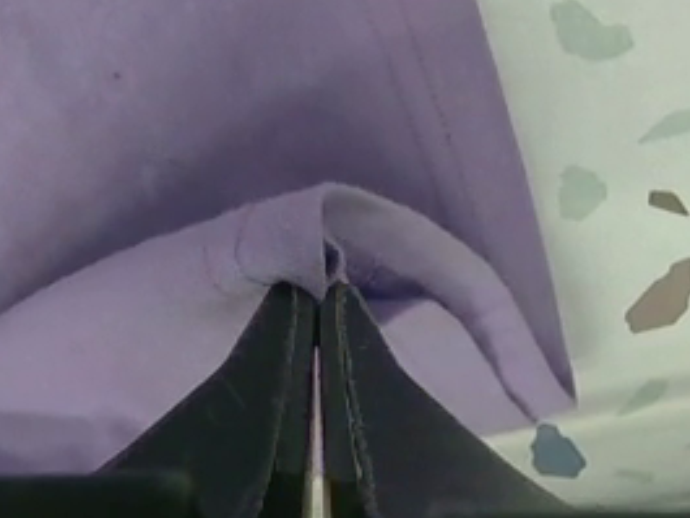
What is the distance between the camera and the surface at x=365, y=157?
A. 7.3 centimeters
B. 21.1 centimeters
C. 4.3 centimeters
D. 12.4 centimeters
B. 21.1 centimeters

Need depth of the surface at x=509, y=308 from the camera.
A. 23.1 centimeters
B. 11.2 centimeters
A. 23.1 centimeters

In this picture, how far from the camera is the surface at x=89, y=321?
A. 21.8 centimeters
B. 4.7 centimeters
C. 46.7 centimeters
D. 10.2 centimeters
A. 21.8 centimeters

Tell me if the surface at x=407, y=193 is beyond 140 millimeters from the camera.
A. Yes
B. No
A. Yes

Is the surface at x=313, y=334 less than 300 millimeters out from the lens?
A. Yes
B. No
A. Yes

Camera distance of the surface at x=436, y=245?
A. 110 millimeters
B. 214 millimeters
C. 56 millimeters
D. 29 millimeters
B. 214 millimeters

